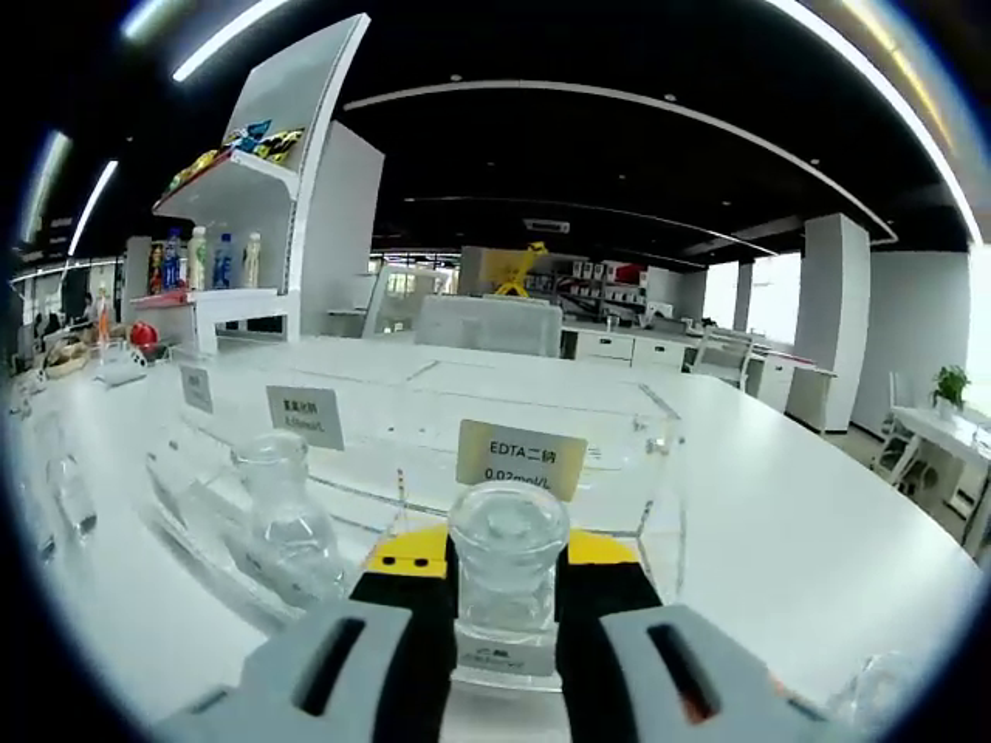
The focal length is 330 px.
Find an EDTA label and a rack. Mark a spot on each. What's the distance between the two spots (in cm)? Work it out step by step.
EDTA label: at (521, 458), depth ~ 12.5 cm
Rack: at (658, 465), depth ~ 13.6 cm
Difference across the image ~ 6.5 cm
Depth difference = 13.6 - 12.5 = 1.1 cm
Distance = sqrt(difference across the image**2 + depth difference**2) = sqrt(6.5**2 + 1.1**2) = 6.6 cm
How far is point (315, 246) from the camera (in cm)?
234.1
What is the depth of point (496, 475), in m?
0.126
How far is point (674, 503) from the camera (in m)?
0.255
